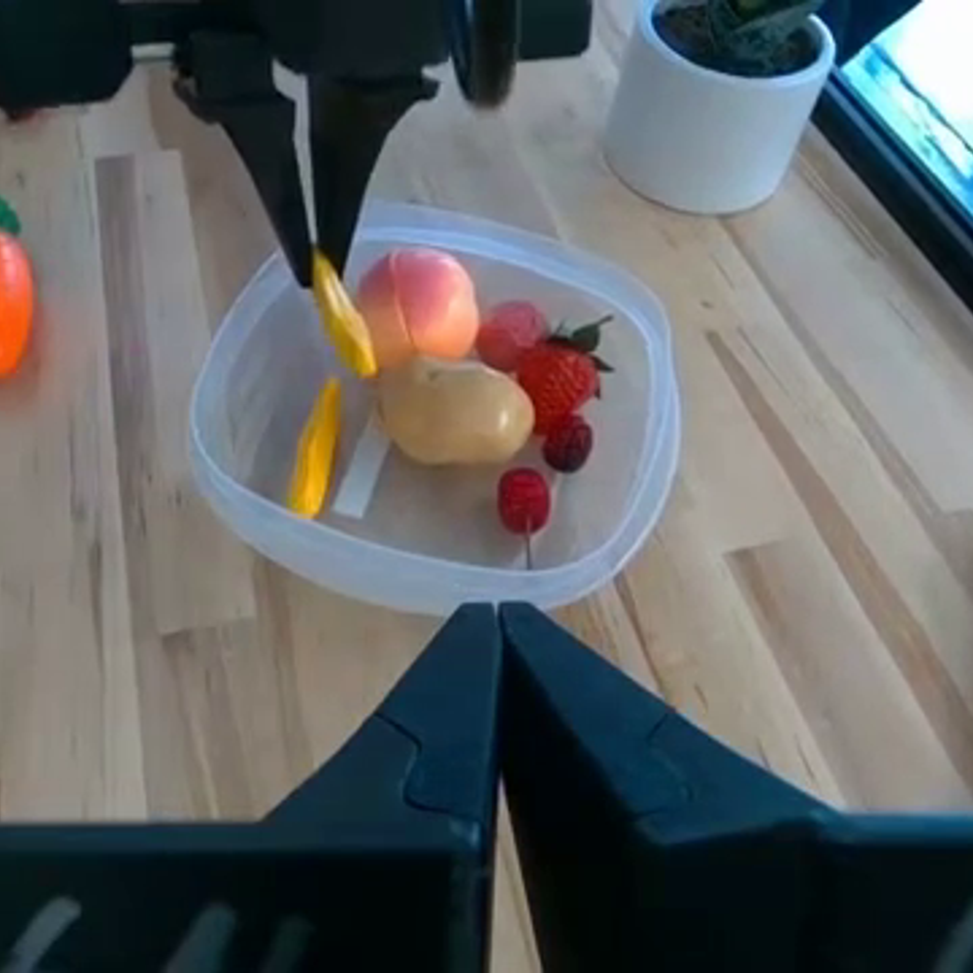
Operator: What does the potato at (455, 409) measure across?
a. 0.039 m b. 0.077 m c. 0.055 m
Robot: a. 0.039 m
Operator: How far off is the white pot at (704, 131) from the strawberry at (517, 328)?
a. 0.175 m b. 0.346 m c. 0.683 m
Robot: a. 0.175 m
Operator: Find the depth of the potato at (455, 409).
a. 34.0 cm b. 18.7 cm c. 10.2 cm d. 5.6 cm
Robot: a. 34.0 cm
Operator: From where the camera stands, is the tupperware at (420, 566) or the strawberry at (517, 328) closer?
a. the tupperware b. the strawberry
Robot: a. the tupperware
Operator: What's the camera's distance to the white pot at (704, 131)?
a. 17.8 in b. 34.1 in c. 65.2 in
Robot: a. 17.8 in
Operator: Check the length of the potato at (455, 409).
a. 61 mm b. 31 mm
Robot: a. 61 mm
